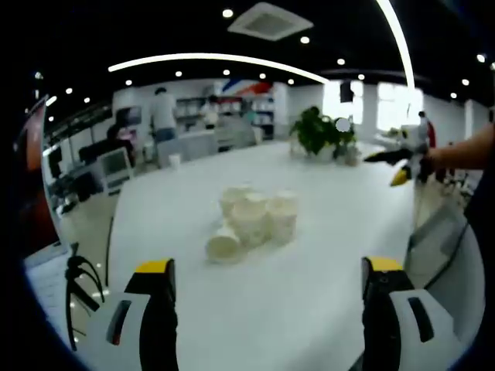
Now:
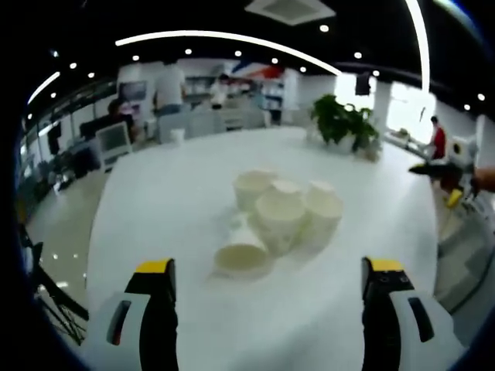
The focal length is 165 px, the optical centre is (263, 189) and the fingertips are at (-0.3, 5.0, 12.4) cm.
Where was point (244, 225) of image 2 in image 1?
[224, 225]
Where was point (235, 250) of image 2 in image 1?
[218, 240]
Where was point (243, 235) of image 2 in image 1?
[222, 231]
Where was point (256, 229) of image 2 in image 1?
[233, 228]
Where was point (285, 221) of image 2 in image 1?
[251, 221]
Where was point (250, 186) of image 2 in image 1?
[228, 199]
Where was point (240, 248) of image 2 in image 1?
[221, 239]
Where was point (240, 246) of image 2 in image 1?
[220, 237]
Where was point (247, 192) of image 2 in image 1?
[227, 203]
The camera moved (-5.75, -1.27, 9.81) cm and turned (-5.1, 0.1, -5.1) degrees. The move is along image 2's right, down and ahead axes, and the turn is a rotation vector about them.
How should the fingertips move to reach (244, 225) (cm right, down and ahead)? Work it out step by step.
Same point in image 1: (224, 225)
Lens distortion: too large to triangulate
Depth by eye ~ 22.6 cm
Right of the camera = (x - centre x) * depth / focal length = (244 - 263) * 22.6 / 165 = -2.6 cm
Down from the camera = (y - centre y) * depth / focal length = (225 - 189) * 22.6 / 165 = 4.9 cm
From the fingertips = (right, down, depth) - fingertips = (-2.6, 4.9, 22.6) - (-0.3, 5.0, 12.4) = (-2.3, -0.1, 10.2) cm
If I closed now, would that point be between the fingertips? no
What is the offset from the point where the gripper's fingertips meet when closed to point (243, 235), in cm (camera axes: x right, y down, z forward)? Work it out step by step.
Same point in image 1: (222, 231)
Lens distortion: too large to triangulate
Depth by eye ~ 20.0 cm
Right of the camera = (x - centre x) * depth / focal length = (243 - 263) * 20.0 / 165 = -2.4 cm
Down from the camera = (y - centre y) * depth / focal length = (235 - 189) * 20.0 / 165 = 5.6 cm
From the fingertips = (right, down, depth) - fingertips = (-2.4, 5.6, 20.0) - (-0.3, 5.0, 12.4) = (-2.1, 0.6, 7.6) cm
If I closed now, would that point be between the fingertips? no
